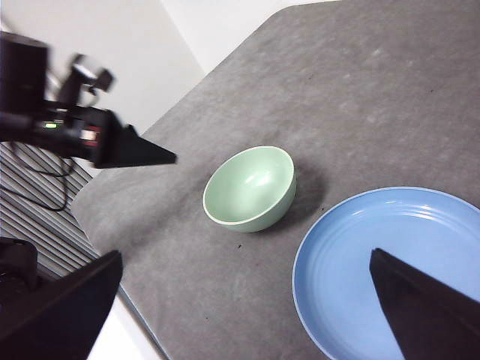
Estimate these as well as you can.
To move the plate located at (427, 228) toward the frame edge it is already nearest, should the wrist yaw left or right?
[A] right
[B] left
B
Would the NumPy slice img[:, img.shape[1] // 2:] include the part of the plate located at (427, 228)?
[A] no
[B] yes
B
